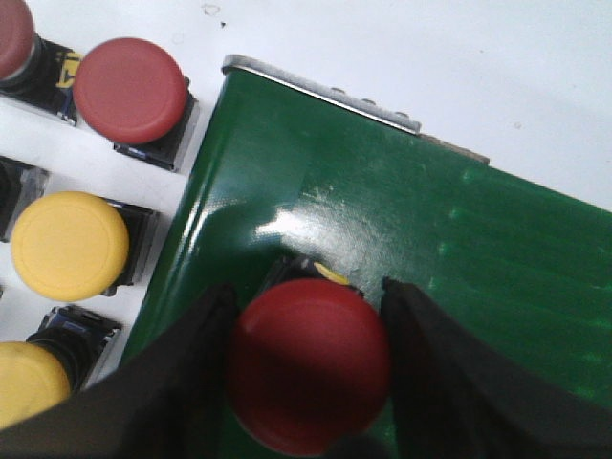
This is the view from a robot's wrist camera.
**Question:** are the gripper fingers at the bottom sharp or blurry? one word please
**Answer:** blurry

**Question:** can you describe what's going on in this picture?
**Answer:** a dark, blurry gripper is at the bottom of the view, around a round-topped red piece over a green tray-like surface with a metal strip on its edge. more round-topped red and yellow pieces with black bases sit on the white surface to the left.

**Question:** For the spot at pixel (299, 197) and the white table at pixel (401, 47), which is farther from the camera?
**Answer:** the white table at pixel (401, 47)

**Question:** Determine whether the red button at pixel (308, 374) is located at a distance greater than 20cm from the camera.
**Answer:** no

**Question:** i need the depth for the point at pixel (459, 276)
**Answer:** approximately 18.7cm

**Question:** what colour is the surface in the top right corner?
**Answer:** it's white.

